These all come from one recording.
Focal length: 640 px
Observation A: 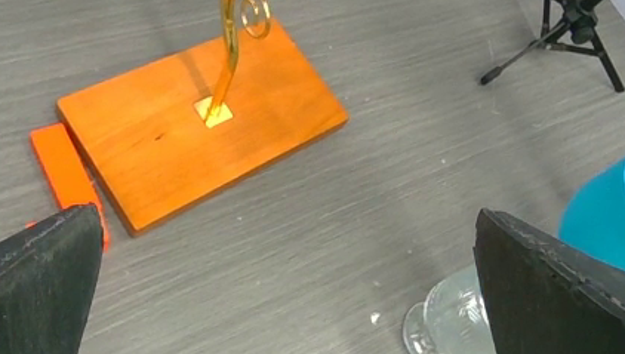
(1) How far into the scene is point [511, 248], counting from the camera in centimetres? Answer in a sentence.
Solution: In this image, the depth of point [511, 248] is roughly 12.6cm.
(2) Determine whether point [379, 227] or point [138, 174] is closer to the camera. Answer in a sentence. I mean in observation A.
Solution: The nearer to the camera, of point [379, 227] and point [138, 174], is point [138, 174].
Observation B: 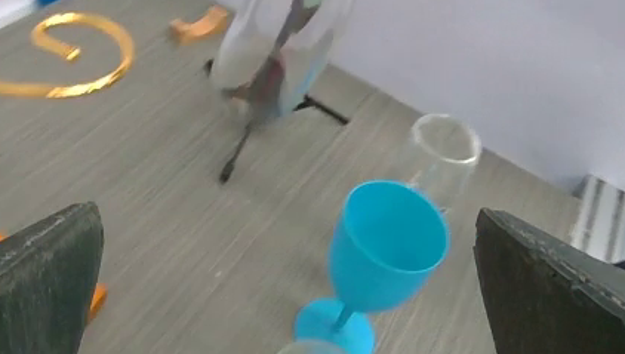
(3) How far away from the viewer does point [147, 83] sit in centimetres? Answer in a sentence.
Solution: Measured from the camera, point [147, 83] is 75.6cm away.
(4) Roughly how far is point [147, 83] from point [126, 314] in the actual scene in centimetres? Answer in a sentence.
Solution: Point [147, 83] and point [126, 314] are 30.8cm apart.
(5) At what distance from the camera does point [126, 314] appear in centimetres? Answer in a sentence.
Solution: Relative to the camera, point [126, 314] sits at a depth of 55.5cm.
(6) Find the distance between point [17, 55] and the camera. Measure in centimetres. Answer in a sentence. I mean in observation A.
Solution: From where the picture was taken, point [17, 55] is about 50.1cm away.
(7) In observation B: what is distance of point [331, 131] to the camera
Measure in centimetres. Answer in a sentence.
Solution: Point [331, 131] has a depth from the camera of 78.0cm.
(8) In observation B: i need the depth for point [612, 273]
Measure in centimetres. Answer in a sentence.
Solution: The camera is separated from point [612, 273] by 10.3cm.
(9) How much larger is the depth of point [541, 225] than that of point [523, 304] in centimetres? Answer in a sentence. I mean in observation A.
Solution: Point [541, 225] is more remote from the camera than point [523, 304] by 49.0cm.
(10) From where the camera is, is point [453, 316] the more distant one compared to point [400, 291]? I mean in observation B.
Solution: yes
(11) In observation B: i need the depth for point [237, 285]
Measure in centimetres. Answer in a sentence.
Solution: Point [237, 285] is at a depth of 60.2cm.
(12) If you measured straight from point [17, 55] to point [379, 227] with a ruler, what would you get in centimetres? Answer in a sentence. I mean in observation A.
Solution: The straight-line distance between point [17, 55] and point [379, 227] is 32.9cm.
